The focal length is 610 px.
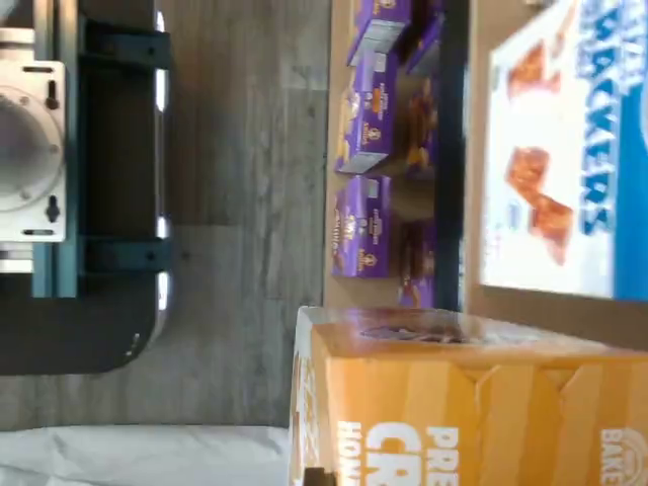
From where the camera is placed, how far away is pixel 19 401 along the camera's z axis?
1007 millimetres

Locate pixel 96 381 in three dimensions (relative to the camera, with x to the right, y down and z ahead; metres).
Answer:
(-0.395, 0.213, 1.028)

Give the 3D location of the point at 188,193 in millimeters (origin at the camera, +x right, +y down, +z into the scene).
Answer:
(-250, -104, 1060)

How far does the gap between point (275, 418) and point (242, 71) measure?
0.613 m

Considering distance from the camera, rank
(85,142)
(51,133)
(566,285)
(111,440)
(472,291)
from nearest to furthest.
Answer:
(566,285), (472,291), (51,133), (85,142), (111,440)

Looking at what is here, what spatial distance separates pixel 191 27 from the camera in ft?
3.511

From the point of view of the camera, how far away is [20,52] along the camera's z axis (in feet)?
2.269

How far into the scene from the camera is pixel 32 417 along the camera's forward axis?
1010 mm

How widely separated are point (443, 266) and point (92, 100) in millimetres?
507

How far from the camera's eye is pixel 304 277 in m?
1.087

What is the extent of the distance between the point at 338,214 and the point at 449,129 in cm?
54.7

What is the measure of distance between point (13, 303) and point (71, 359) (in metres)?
0.091

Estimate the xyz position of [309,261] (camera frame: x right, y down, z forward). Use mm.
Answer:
(-42, 14, 1089)

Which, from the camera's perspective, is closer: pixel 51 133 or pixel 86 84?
pixel 51 133

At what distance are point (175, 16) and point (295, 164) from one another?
32.5cm

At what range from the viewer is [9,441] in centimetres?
98.1

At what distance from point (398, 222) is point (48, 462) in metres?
0.692

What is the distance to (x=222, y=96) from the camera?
3.525 feet

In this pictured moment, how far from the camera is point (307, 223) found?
3.578 ft

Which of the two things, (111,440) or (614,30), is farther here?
(111,440)

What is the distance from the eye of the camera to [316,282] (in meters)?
1.090

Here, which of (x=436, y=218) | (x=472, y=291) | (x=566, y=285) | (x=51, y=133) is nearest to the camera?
(x=566, y=285)

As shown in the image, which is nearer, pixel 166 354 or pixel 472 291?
pixel 472 291
